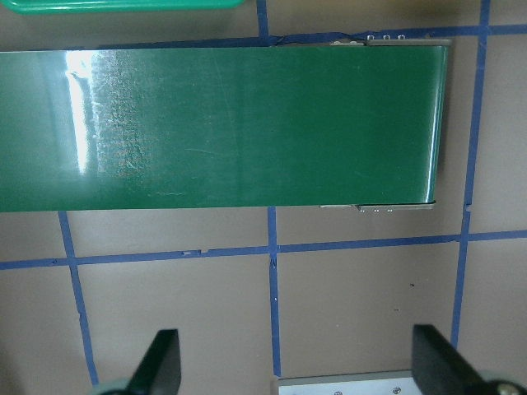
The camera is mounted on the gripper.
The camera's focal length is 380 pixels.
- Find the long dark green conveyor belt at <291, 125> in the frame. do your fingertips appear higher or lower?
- Lower.
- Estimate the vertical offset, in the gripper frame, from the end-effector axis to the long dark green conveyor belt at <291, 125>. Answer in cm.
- 10.3cm up.
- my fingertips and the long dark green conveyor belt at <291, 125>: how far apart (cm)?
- About 23.9cm.
